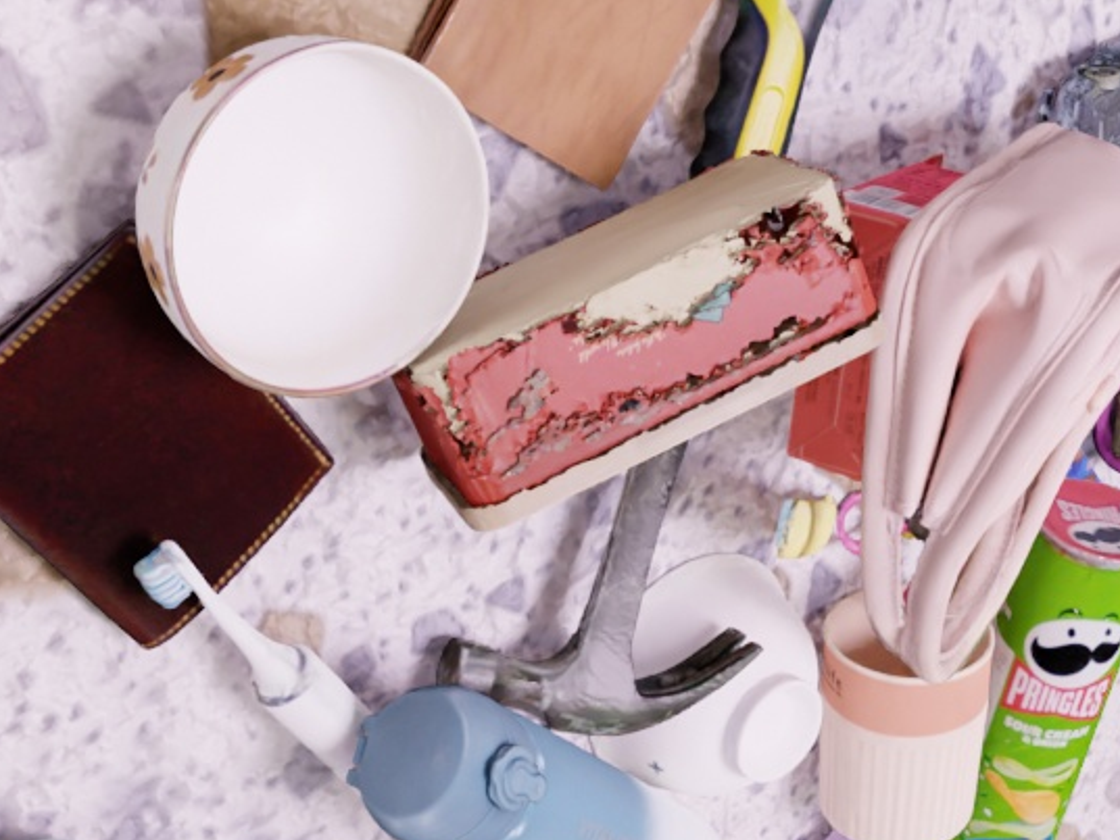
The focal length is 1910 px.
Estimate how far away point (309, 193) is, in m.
0.580
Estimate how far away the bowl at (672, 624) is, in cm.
85.7
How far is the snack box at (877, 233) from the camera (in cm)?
82.1
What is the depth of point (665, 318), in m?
0.642
